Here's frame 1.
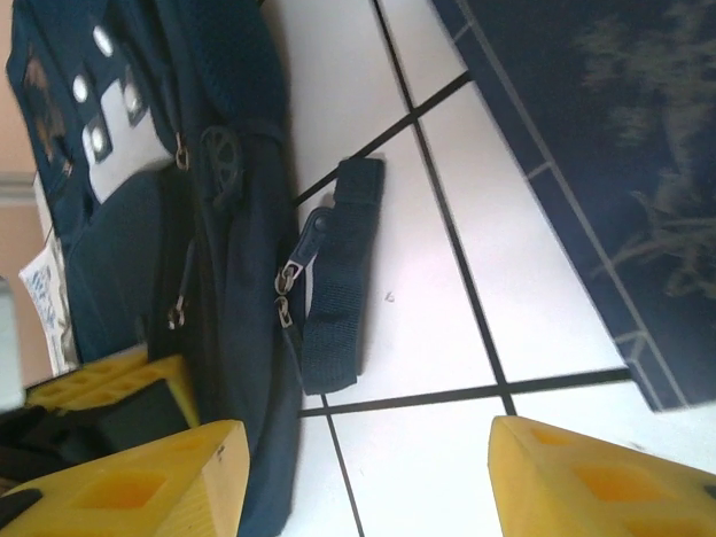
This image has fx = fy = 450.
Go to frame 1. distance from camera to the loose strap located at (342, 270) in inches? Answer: 7.0 inches
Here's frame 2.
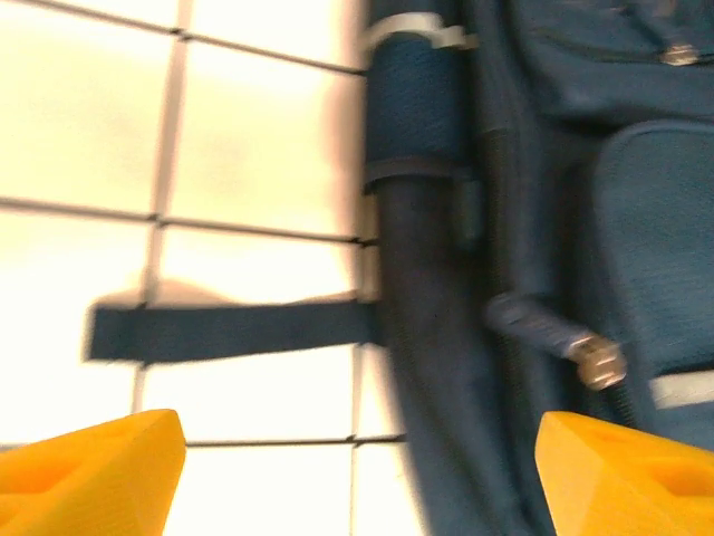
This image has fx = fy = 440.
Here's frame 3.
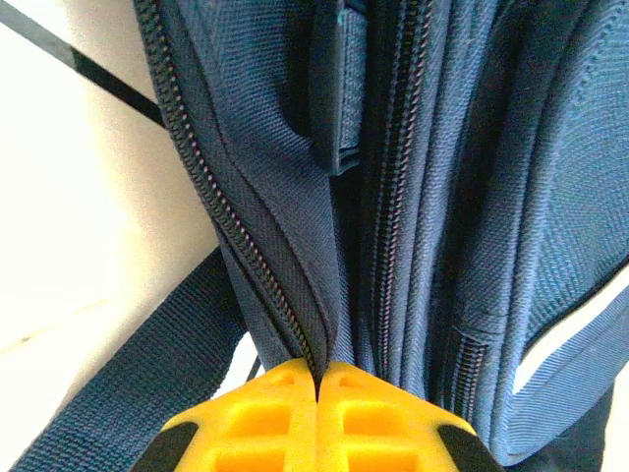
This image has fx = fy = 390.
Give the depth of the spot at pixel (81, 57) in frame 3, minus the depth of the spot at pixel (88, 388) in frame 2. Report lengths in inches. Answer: -4.2 inches
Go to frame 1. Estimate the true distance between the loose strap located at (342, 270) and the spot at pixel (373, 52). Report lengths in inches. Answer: 3.3 inches
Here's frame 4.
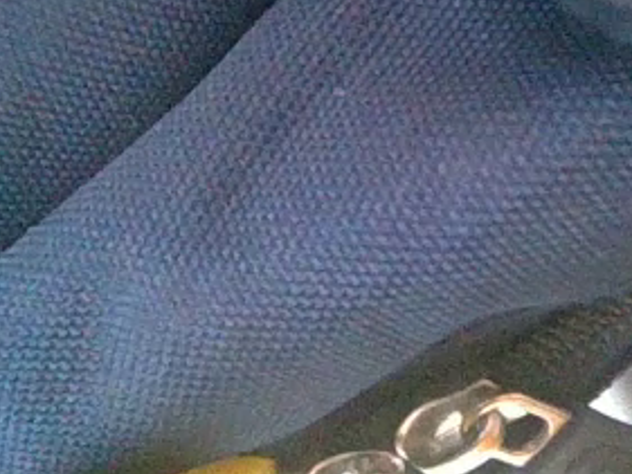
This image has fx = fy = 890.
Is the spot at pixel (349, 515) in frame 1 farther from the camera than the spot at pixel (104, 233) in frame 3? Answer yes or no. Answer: Yes
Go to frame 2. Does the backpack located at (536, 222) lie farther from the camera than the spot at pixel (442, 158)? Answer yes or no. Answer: No
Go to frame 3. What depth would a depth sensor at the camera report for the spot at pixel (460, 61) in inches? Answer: 3.0 inches
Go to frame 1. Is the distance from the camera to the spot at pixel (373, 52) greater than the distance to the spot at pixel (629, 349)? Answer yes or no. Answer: Yes
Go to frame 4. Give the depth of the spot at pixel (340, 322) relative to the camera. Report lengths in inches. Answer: 2.8 inches
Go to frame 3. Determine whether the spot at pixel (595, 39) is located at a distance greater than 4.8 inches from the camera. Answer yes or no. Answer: No
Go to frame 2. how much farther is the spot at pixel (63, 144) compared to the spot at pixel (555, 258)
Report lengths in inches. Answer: 1.3 inches
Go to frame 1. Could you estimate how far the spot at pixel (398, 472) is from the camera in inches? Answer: 7.4 inches
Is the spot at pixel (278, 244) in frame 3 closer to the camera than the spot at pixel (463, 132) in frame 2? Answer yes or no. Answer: Yes
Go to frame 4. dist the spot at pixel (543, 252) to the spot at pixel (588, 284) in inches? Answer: 0.3 inches
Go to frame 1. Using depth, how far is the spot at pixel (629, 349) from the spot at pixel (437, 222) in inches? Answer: 2.8 inches
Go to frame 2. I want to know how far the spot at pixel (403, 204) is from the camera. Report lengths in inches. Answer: 8.0 inches
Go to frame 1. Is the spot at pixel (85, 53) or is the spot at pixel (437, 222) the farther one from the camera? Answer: The spot at pixel (85, 53)
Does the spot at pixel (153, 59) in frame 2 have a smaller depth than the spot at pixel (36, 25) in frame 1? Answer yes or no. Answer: Yes
